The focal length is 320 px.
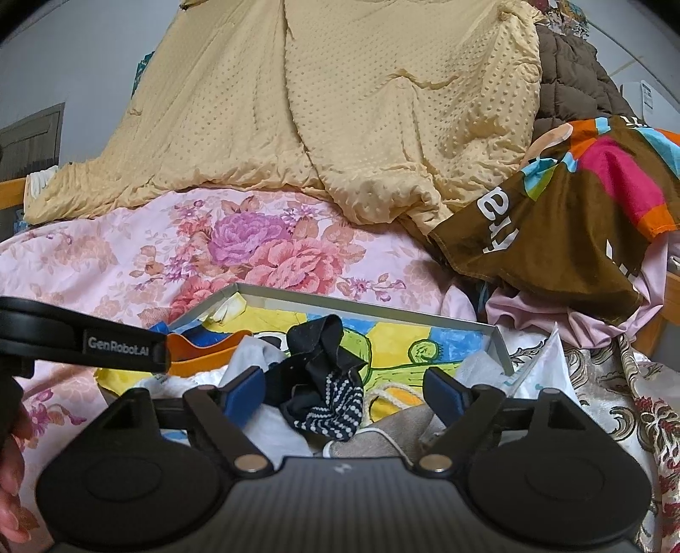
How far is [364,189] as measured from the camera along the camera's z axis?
48.8 cm

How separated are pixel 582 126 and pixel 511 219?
0.248 m

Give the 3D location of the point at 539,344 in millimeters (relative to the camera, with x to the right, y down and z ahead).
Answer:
(236, 61, 330)

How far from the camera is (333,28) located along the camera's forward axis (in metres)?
0.689

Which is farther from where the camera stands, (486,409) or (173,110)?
(173,110)

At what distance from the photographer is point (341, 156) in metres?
0.564

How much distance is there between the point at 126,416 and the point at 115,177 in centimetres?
80.2

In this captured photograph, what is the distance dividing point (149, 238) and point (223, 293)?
0.198m

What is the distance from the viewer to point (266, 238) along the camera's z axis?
50.3 centimetres

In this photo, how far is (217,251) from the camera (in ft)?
1.537

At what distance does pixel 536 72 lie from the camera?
427 mm

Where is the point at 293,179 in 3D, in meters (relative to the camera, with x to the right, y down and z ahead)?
(-0.098, -0.216, 0.563)

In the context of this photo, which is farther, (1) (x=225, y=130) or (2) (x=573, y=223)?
(1) (x=225, y=130)

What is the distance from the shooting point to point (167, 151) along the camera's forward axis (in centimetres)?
58.4

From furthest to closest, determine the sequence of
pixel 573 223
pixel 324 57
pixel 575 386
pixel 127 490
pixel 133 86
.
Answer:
pixel 133 86, pixel 324 57, pixel 573 223, pixel 575 386, pixel 127 490

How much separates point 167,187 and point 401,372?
1.849ft

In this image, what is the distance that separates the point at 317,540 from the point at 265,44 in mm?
1003

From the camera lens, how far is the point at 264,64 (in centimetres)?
67.3

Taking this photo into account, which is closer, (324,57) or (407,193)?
(407,193)

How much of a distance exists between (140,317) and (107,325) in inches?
10.72

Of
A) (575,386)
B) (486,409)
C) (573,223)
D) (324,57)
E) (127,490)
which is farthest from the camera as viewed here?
(324,57)

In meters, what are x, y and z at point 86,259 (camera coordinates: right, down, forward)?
(-0.376, -0.051, 0.344)

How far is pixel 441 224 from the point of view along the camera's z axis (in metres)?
0.452
